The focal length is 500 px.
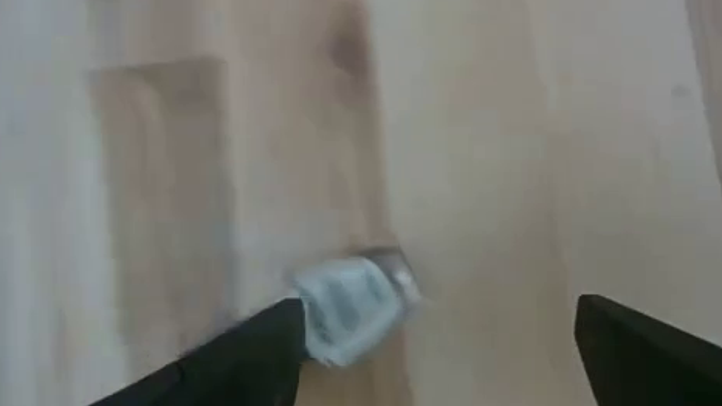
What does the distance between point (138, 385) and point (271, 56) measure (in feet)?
0.380

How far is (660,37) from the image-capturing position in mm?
144

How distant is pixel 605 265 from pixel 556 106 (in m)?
0.048

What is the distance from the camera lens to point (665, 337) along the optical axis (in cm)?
7.6

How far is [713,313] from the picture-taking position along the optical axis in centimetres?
12.9

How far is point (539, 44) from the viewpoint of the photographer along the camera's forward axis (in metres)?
0.149

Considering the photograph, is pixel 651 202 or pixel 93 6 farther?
pixel 93 6

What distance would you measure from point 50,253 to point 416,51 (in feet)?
0.417

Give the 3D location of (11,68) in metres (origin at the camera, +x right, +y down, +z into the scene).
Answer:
(-0.112, -0.043, 0.171)

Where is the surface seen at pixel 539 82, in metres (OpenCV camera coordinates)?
(0.053, -0.036, 0.147)

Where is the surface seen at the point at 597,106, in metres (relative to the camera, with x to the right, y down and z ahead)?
(0.070, -0.029, 0.143)

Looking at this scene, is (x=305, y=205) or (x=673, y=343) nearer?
(x=673, y=343)

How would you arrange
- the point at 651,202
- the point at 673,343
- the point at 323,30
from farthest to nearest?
1. the point at 323,30
2. the point at 651,202
3. the point at 673,343

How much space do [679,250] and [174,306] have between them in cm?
14.6

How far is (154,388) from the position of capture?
65 millimetres

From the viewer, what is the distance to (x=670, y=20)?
14.4 cm

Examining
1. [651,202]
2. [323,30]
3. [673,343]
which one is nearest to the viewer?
[673,343]

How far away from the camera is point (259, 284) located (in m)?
0.148

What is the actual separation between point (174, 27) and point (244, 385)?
0.131 metres

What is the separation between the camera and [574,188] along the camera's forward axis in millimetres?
140

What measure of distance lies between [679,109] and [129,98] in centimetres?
16.7

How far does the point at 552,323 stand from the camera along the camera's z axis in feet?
0.443
